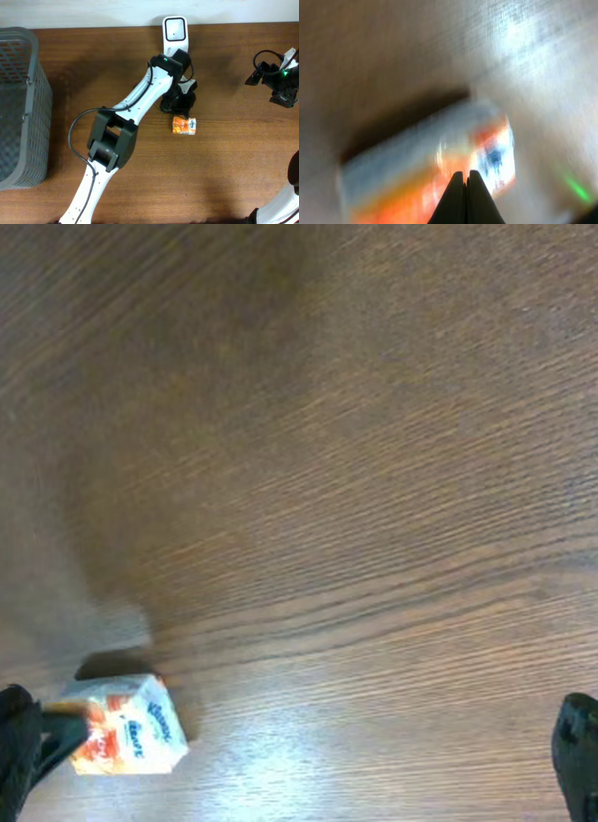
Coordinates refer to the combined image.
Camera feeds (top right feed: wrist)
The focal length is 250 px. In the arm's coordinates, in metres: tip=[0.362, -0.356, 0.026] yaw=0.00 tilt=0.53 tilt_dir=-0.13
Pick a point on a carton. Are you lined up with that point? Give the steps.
Carton: at (430, 172)
Spot straight below the gripper: (453, 166)
Gap right in the picture ≈ -0.010 m
Gap up in the picture ≈ 0.000 m
Picture right, in the arm's axes = (cos(yaw), sin(yaw)) = (cos(0.00), sin(0.00)) = (1.000, 0.000)
Picture up, in the arm's axes = (-sin(yaw), cos(yaw)) = (0.000, 1.000)
Move = gap right × picture right + gap up × picture up = -0.010 × (1.000, 0.000) + 0.000 × (0.000, 1.000) = (-0.010, 0.000) m
New position = tip + move = (0.362, -0.356) + (-0.010, 0.000) = (0.352, -0.356) m
Length of the move = √((-0.010)² + 0.000²) = 0.010 m
Lined up (within 0.02 m)? 0.010 < 0.02, so yes
